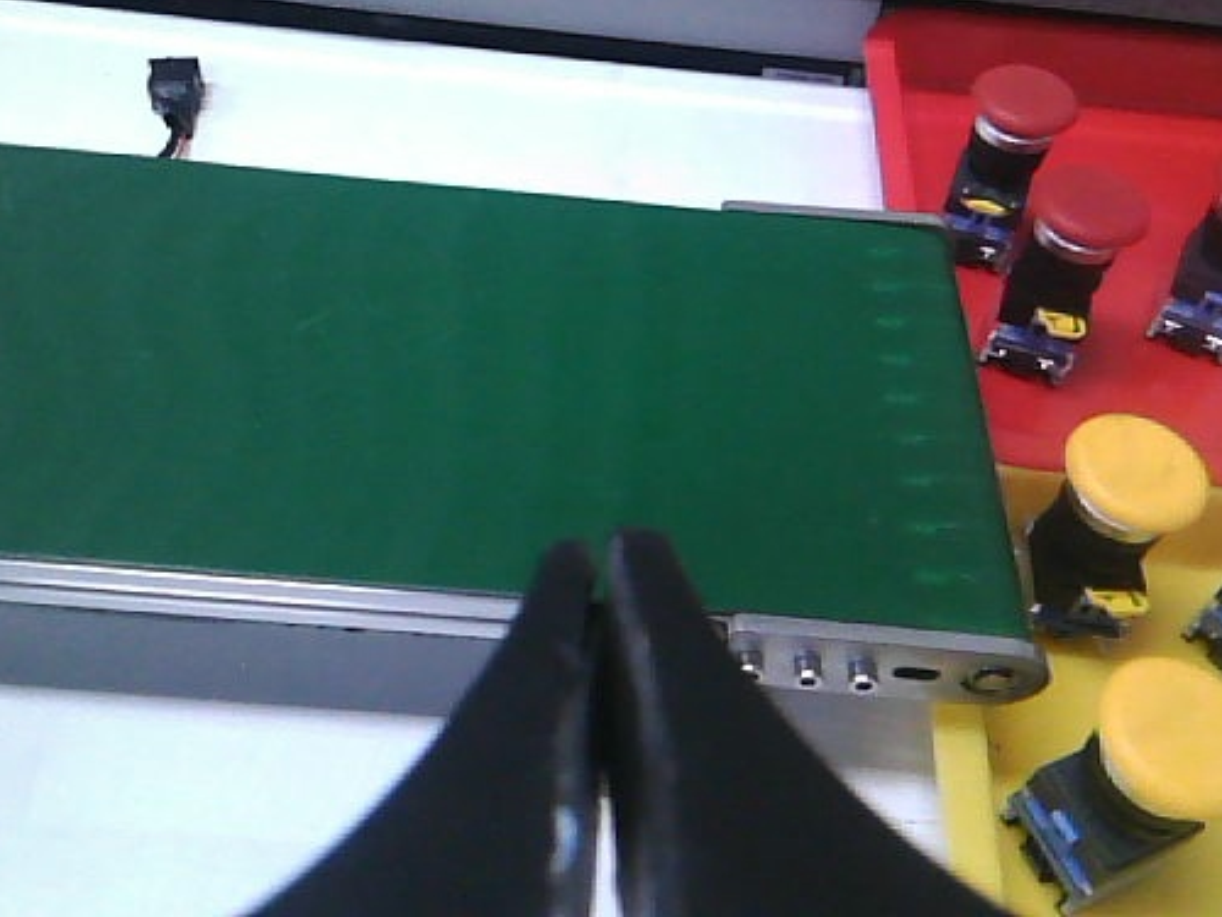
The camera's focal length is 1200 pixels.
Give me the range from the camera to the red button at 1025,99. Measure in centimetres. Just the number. 43.6
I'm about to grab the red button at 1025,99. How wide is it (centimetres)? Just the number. 3.6
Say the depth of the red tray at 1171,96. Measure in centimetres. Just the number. 55.1
